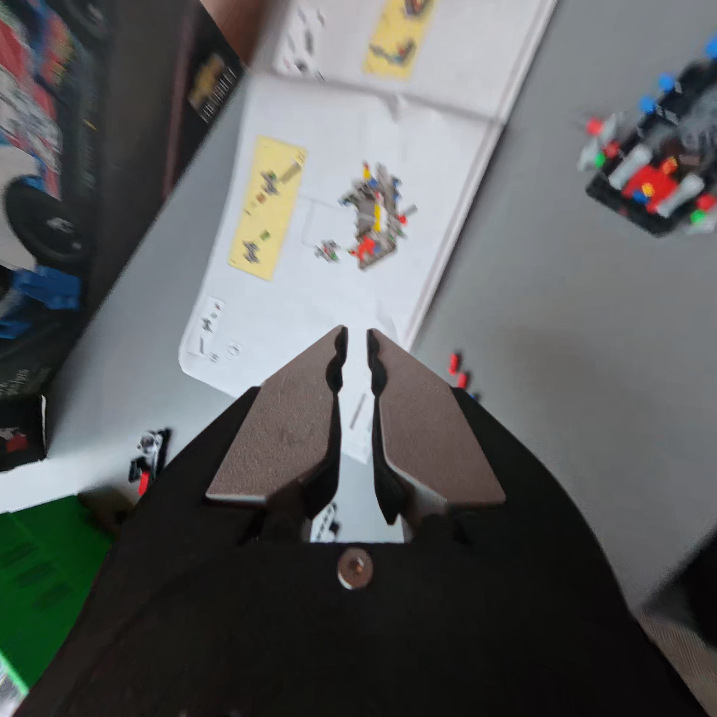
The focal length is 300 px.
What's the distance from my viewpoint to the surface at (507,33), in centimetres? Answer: 20.9
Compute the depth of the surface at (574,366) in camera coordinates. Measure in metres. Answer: 0.208
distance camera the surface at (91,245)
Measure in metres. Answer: 0.261
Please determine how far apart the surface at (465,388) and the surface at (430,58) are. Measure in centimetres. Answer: 24.4
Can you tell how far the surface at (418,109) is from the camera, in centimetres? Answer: 21.5
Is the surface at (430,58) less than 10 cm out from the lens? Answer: no
